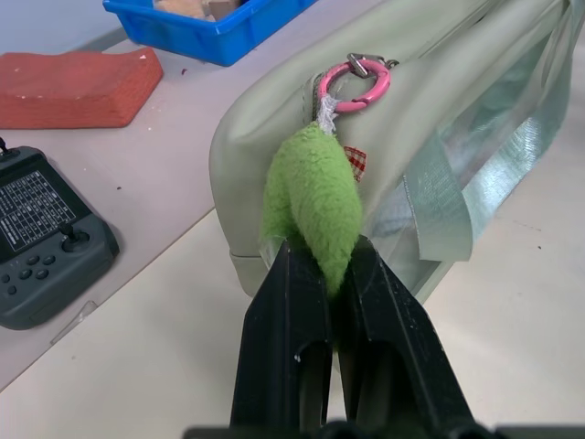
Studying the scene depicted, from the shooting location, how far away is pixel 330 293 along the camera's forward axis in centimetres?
7.2

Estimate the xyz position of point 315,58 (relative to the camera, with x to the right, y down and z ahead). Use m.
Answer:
(0.009, -0.058, 0.129)

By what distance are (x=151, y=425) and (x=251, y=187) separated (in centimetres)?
17.7

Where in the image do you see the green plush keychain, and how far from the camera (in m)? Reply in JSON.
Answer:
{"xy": [310, 196], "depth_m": 0.074}

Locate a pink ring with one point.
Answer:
(356,81)

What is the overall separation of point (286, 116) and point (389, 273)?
0.184ft

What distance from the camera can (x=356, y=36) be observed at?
0.14m

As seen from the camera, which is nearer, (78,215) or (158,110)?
(78,215)

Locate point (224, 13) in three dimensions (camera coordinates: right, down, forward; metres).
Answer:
(-0.098, -0.301, 0.518)

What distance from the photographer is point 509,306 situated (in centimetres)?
22.5

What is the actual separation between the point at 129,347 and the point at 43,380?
58mm

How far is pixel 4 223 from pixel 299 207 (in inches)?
12.34

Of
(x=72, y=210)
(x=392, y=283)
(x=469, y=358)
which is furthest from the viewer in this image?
(x=72, y=210)

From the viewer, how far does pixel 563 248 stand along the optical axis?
245mm

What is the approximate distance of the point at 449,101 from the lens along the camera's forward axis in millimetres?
109

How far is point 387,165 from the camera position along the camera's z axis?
0.321ft

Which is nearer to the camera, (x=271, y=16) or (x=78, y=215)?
(x=78, y=215)

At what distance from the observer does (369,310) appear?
0.207 ft

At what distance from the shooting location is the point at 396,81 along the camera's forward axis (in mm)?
106
